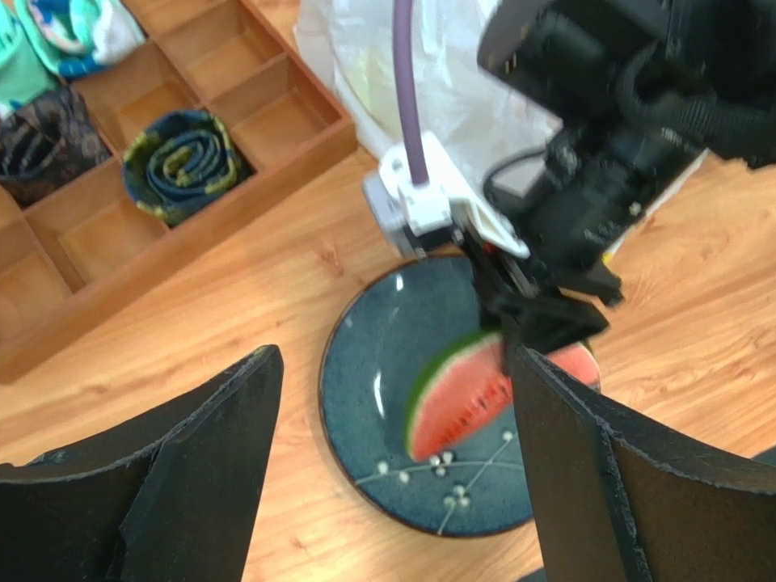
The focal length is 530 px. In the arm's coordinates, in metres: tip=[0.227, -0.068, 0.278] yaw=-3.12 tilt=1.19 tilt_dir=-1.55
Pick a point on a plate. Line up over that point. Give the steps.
Plate: at (385, 400)
Spot straight below the gripper: (395, 427)
Offset right in the picture ≈ -0.008 m
Offset up in the picture ≈ 0.020 m
Picture right, in the arm's axes = (cos(yaw), sin(yaw)) = (cos(-3.12), sin(-3.12)) = (-1.000, -0.022)
Picture up, in the arm's axes = (-sin(yaw), cos(yaw)) = (0.022, -1.000)
Move = offset right × picture right + offset up × picture up = -0.008 × (-1.000, -0.022) + 0.020 × (0.022, -1.000) = (0.008, -0.020) m
Target = tip + move = (0.227, -0.068) + (0.008, -0.020) = (0.235, -0.088) m
Length of the move = √(0.008² + (-0.020)²) = 0.022 m
Lined up already (within 0.02 m)? 0.022 ≥ 0.02, so no
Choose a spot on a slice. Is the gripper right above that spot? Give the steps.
Slice: at (455, 394)
Spot straight below the gripper: (395, 427)
Offset right in the picture ≈ 0.040 m
Offset up in the picture ≈ 0.018 m
Picture right, in the arm's axes = (cos(yaw), sin(yaw)) = (cos(-3.12), sin(-3.12)) = (-1.000, -0.022)
Picture up, in the arm's axes = (-sin(yaw), cos(yaw)) = (0.022, -1.000)
Move = offset right × picture right + offset up × picture up = 0.040 × (-1.000, -0.022) + 0.018 × (0.022, -1.000) = (-0.040, -0.019) m
Target = tip + move = (0.227, -0.068) + (-0.040, -0.019) = (0.187, -0.087) m
Length of the move = √((-0.040)² + (-0.019)²) = 0.044 m
Lined up (within 0.02 m)? 0.044 ≥ 0.02, so no
